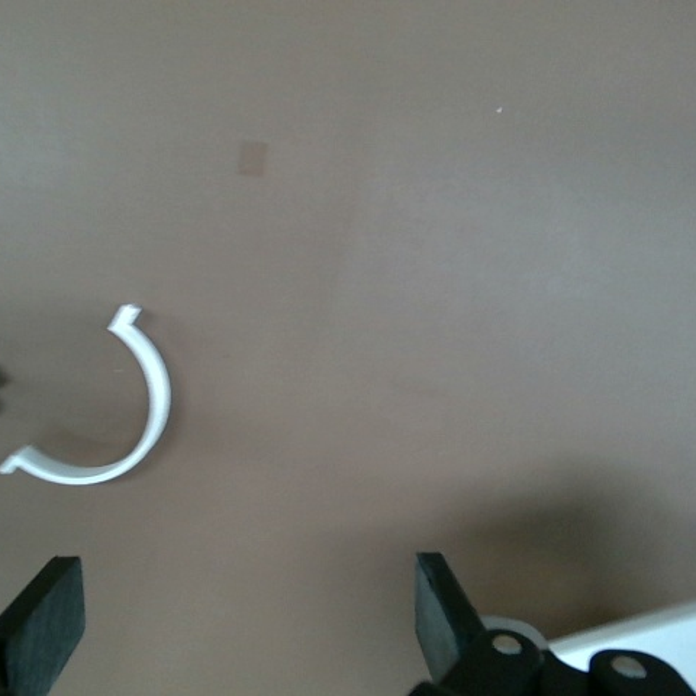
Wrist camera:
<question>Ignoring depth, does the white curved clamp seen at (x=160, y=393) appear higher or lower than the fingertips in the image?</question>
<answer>higher</answer>
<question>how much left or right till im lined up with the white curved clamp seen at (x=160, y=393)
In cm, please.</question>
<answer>10 left</answer>
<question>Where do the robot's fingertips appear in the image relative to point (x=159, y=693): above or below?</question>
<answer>above</answer>
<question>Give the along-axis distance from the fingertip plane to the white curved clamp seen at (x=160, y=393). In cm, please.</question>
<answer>34</answer>
